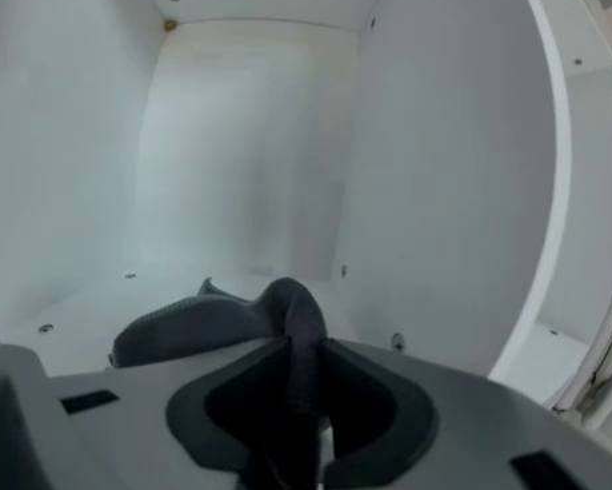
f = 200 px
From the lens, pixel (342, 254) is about 9.8 inches away.
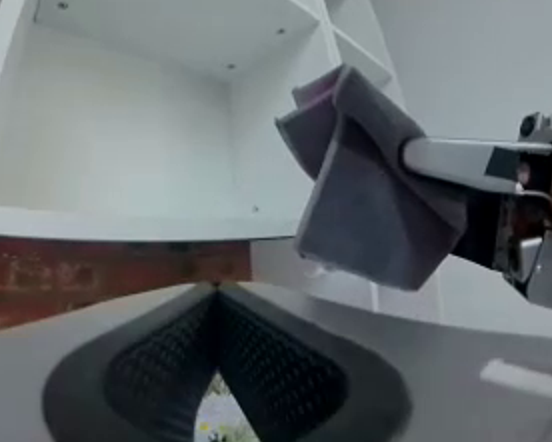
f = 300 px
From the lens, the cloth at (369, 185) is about 8.5 inches away.
